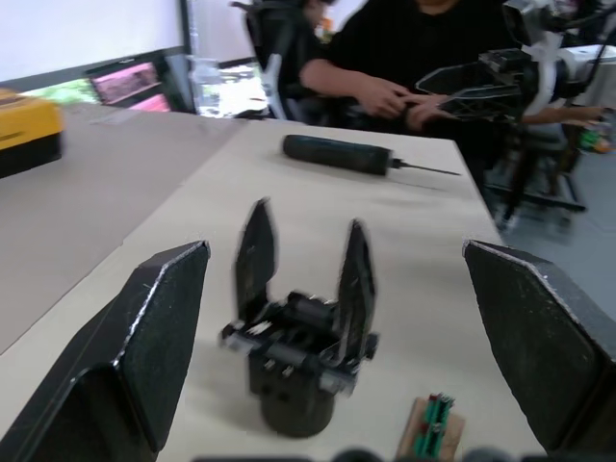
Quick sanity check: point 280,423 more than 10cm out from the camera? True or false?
true

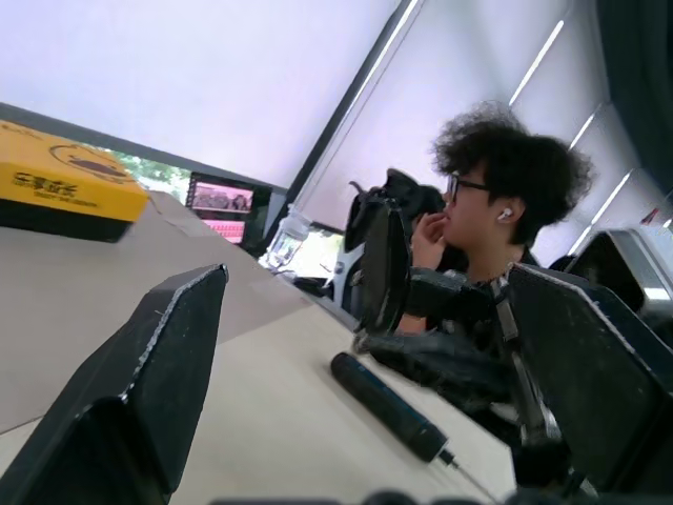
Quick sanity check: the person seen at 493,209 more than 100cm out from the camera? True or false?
false

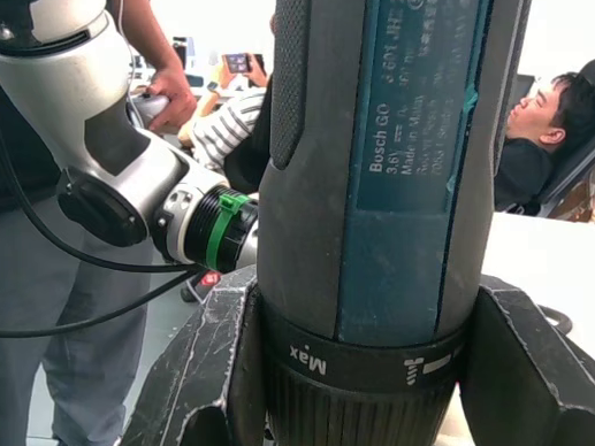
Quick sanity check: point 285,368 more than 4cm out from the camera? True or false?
true

